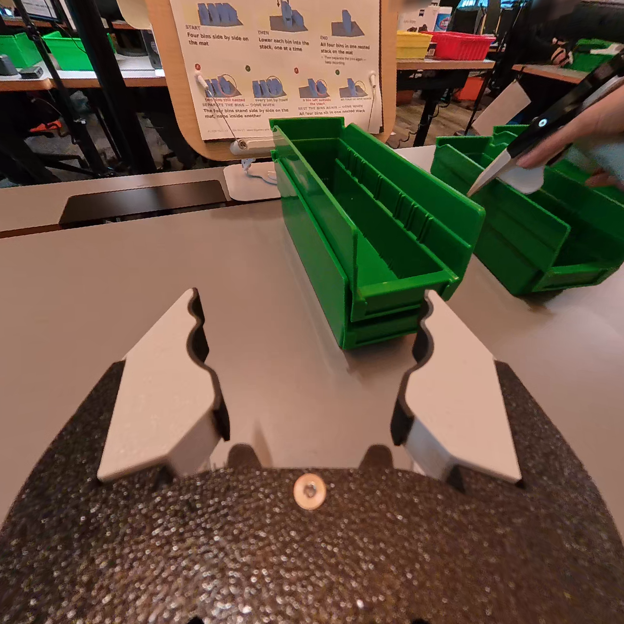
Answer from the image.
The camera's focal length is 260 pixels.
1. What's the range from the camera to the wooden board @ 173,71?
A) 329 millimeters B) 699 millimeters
A
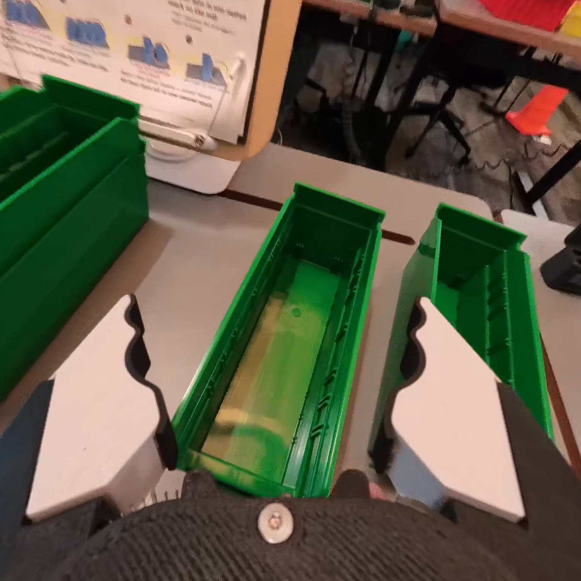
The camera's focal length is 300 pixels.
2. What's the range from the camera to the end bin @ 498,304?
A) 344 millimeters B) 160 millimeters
A
